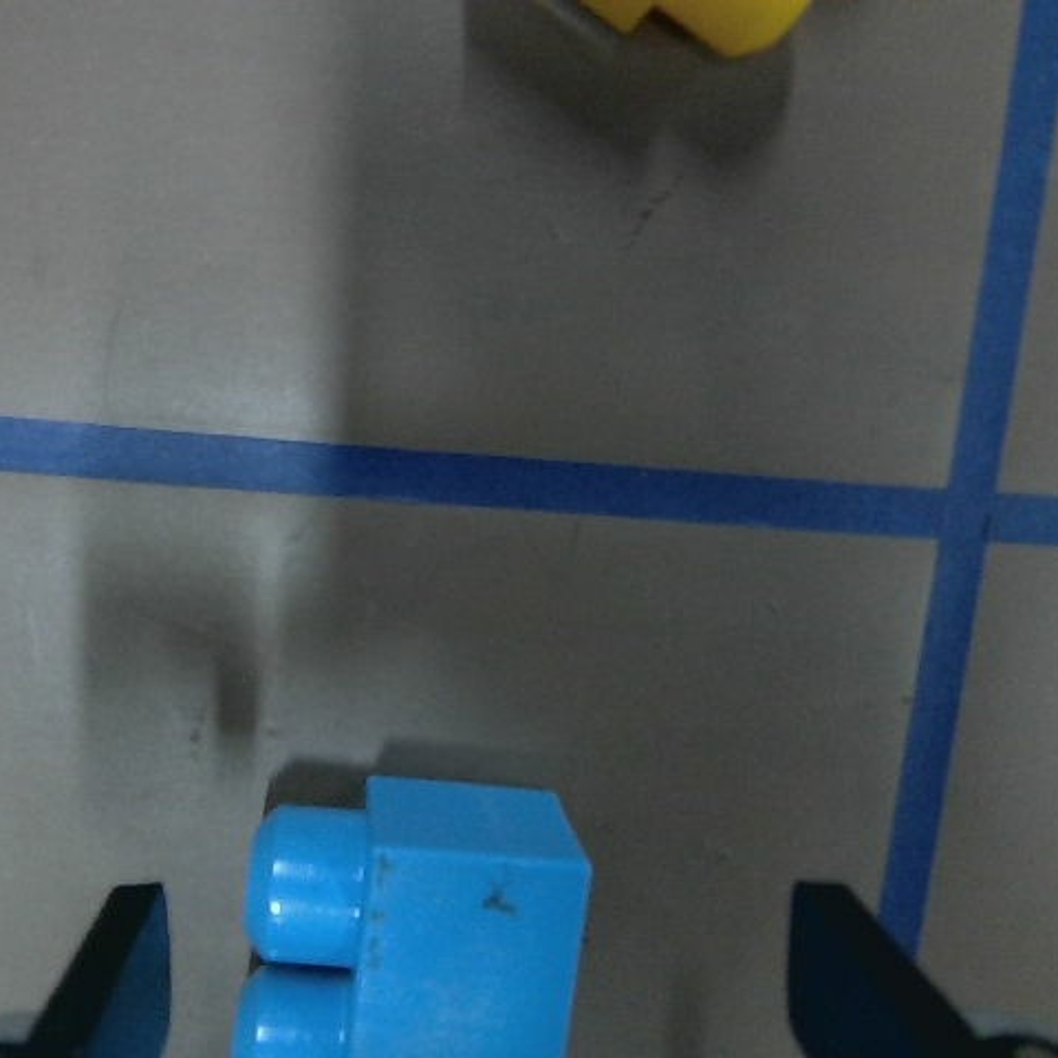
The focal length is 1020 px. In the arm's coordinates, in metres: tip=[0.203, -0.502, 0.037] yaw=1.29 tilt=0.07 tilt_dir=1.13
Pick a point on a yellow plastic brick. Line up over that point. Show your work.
Yellow plastic brick: pixel (750, 34)
Where the gripper would land: (477, 869)
Gap right in the image ≈ 0.046 m
Gap up in the image ≈ 0.135 m
Image right, in the arm's axes = (cos(yaw), sin(yaw)) = (cos(1.29), sin(1.29)) = (0.277, 0.961)
Image up, in the arm's axes = (-sin(yaw), cos(yaw)) = (-0.961, 0.277)
Move = gap right × image right + gap up × image up = 0.046 × (0.277, 0.961) + 0.135 × (-0.961, 0.277) = (-0.117, 0.082) m
New position = tip + move = (0.203, -0.502) + (-0.117, 0.082) = (0.086, -0.420) m
Distance to move = √((-0.117)² + 0.082²) = 0.143 m
Already lined up (within 0.02 m)? 0.143 ≥ 0.02, so no
